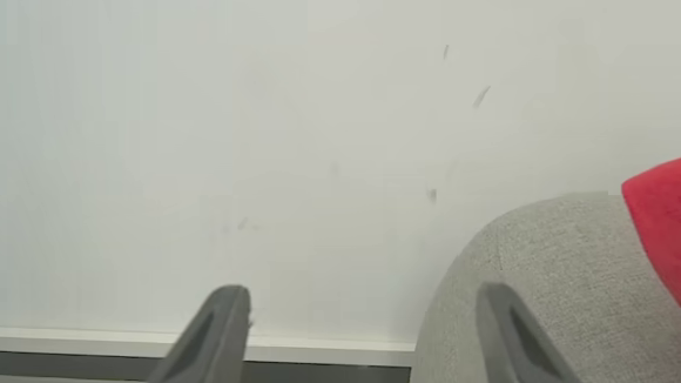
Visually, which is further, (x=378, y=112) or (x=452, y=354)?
(x=378, y=112)

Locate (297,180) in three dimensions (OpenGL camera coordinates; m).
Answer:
(-0.037, 0.009, -0.523)

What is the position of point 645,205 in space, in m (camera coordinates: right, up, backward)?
(0.089, -0.003, -0.164)

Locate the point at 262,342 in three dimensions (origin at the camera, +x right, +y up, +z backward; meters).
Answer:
(-0.084, -0.159, -0.606)

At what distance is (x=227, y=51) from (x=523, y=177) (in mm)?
265

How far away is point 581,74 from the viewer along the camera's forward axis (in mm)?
460

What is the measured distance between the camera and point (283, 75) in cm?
48.5

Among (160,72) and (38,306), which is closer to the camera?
(160,72)

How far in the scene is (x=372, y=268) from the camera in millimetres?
557

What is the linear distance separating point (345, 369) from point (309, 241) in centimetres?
16.4

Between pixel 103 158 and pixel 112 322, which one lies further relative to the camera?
pixel 112 322

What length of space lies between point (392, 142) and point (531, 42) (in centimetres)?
13.2

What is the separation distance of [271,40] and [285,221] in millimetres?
158

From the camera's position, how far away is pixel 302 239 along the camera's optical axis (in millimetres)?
549

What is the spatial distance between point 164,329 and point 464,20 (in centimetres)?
42.3

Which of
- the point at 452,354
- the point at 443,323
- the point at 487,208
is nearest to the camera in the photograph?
the point at 452,354

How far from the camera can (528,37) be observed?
0.453 m

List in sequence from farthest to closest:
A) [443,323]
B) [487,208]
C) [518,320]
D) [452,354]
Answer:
1. [487,208]
2. [443,323]
3. [452,354]
4. [518,320]

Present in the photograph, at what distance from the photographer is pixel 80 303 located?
61.1 cm

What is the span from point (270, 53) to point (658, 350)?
36.0 cm

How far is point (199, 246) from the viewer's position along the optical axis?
0.564 m

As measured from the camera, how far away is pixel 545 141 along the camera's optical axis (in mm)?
487

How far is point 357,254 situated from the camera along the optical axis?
55.1 cm
